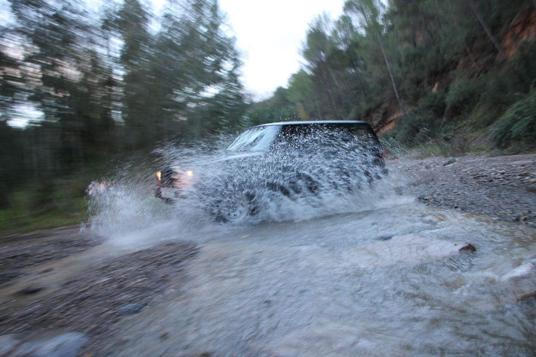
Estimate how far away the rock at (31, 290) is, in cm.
286.9
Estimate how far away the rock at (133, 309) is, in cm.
223.4
